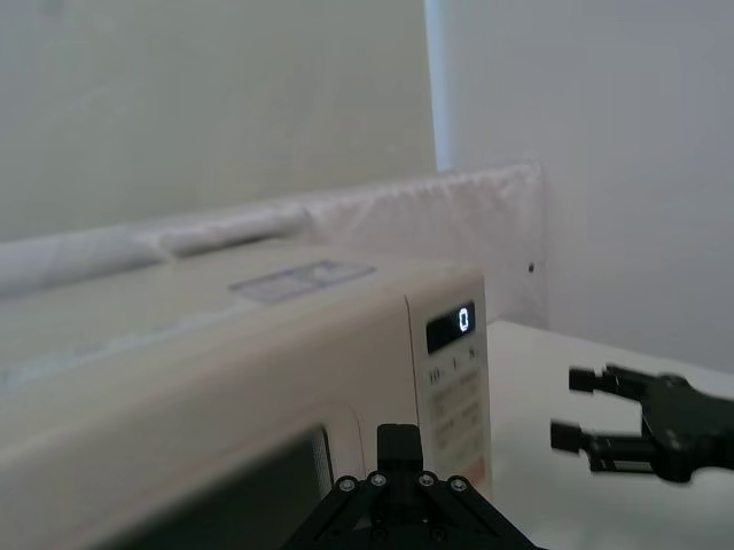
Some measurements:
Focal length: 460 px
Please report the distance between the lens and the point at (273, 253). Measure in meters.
0.444 m.

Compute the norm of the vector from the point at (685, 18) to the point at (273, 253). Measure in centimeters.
70.5 cm.

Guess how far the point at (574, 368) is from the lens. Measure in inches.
13.9 in.

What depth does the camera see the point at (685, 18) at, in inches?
26.4 in.

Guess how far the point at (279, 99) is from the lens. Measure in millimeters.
674 mm.

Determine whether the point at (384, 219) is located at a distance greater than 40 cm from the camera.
Yes.

